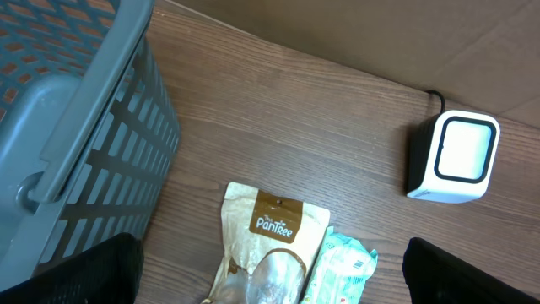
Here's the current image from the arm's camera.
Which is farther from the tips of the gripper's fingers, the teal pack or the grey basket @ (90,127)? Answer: the teal pack
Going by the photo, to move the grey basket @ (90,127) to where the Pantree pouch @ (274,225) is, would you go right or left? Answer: right
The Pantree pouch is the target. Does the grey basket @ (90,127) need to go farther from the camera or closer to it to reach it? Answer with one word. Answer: farther
